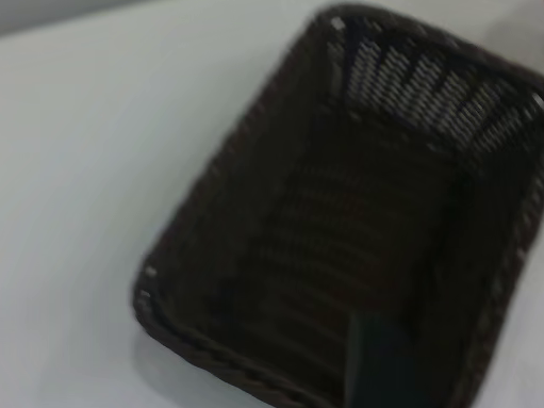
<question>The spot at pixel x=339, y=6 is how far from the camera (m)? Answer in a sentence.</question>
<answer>Its depth is about 0.512m.</answer>
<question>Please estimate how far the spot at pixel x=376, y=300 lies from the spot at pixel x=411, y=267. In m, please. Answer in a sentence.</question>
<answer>I'd say 0.041m.</answer>
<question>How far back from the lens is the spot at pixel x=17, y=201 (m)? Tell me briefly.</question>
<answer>0.516m, roughly.</answer>
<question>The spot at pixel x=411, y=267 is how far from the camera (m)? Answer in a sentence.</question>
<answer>It's 0.505m away.</answer>
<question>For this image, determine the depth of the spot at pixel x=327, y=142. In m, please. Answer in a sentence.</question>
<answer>I'd say 0.565m.</answer>
